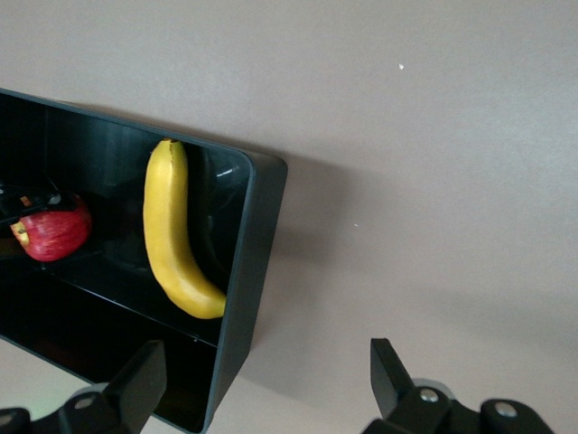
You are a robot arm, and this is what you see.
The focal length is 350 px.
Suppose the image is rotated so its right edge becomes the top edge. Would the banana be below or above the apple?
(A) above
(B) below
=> A
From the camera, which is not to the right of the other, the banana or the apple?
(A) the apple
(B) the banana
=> A
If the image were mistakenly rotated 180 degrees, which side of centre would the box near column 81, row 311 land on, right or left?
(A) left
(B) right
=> B
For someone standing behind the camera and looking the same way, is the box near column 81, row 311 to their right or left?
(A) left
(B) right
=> A
